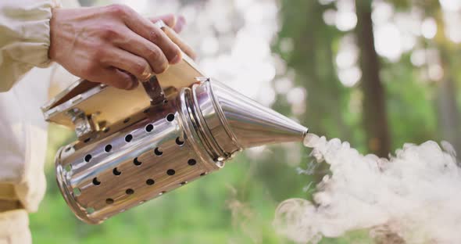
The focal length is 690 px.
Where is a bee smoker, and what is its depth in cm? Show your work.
Position in the image: (152, 138)
Edges: (56, 159), (302, 127)
Size in the image = √((302 − 56)² + (159 − 127)²) = 248 px
Actual size ≈ 27.7 cm
Distance from the camera = focal length × actual size / size in the image = 690 × 27.7 / 248 = 77.1 cm
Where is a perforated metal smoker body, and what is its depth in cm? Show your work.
Position in the image: (134, 162)
Edges: (63, 195), (196, 134)
Size in the image = √((196 − 63)² + (195 − 134)²) = 146 px
Actual size ≈ 16.3 cm
Distance from the camera = focal length × actual size / size in the image = 690 × 16.3 / 146 = 77.0 cm
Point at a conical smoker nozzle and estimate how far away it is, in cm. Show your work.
Position in the image: (241, 120)
Edges: (194, 100), (300, 141)
Size in the image = √((300 − 194)² + (141 − 100)²) = 114 px
Actual size ≈ 12.2 cm
Distance from the camera = focal length × actual size / size in the image = 690 × 12.2 / 114 = 73.8 cm
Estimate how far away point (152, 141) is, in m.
0.759
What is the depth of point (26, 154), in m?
0.841
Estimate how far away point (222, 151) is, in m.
0.756
